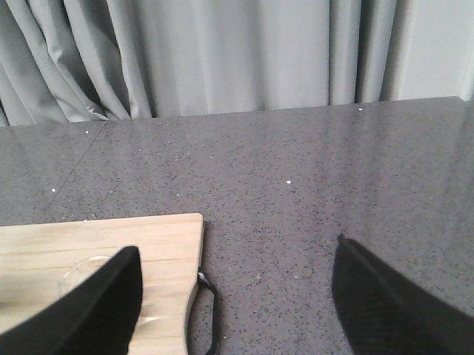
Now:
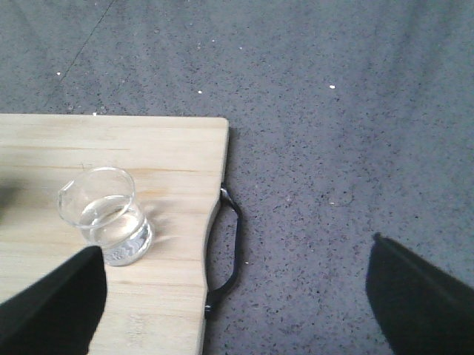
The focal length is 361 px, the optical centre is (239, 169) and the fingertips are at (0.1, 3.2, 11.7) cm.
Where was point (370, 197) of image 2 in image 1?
[327, 269]
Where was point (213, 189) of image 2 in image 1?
[191, 273]
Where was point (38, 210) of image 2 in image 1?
[34, 306]
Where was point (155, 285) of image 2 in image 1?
out of view
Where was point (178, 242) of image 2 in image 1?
[161, 322]
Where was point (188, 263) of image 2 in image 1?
[170, 340]
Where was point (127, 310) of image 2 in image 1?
out of view
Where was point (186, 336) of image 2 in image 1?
out of view
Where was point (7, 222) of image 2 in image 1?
[7, 318]
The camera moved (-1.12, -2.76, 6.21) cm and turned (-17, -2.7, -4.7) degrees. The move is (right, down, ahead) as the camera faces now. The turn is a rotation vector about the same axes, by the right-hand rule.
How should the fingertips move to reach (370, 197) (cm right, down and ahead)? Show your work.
Match in image 1: (327, 269)
Lens distortion: small
Corrected for the turn = (327, 269) rotated by (17, 2.7, 4.7) degrees = (338, 167)
Parallax in x = 338 - 370 = -32 px
Pixels from centre = 338 - 239 = 99 px
Depth = (focal length * move right - pixels from centre * move ahead) / parallax = (361 * (-1.12) - 99 * 6.21) / (-32) = (-404.32 - 614.79) / (-32) = -1019.11 / (-32) = 31.8 cm
Right of the camera = (x - centre x) * depth / focal length = (370 - 239) * 31.8 / 361 = 11.5 cm
Down from the camera = (y - centre y) * depth / focal length = (197 - 169) * 31.8 / 361 = 2.5 cm
Offset = (right, down, depth) - fingertips = (11.5, 2.5, 31.8) - (0.1, 3.2, 11.7) = (11.4, -0.7, 20.1) cm
Would the fingertips close on that exact spot? no
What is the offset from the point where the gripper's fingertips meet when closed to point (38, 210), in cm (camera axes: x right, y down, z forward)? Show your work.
Match in image 1: (34, 306)
Lens distortion: small
Corrected for the turn = (34, 306) rotated by (17, 2.7, 4.7) degrees = (61, 176)
Parallax in y = 176 - 210 = -34 px
Pixels from centre = 176 - 169 = 7 px
Depth = (focal length * move down - pixels from centre * move ahead) / parallax = (361 * (-2.76) - 7 * 6.21) / (-34) = (-996.36 - 43.47) / (-34) = -1039.83 / (-34) = 30.6 cm
Right of the camera: about -16.9 cm
Down from the camera: about 3.4 cm
Offset = (right, down, depth) - fingertips = (-16.9, 3.4, 30.6) - (0.1, 3.2, 11.7) = (-17.0, 0.2, 18.9) cm
Would the fingertips close on that exact spot? no
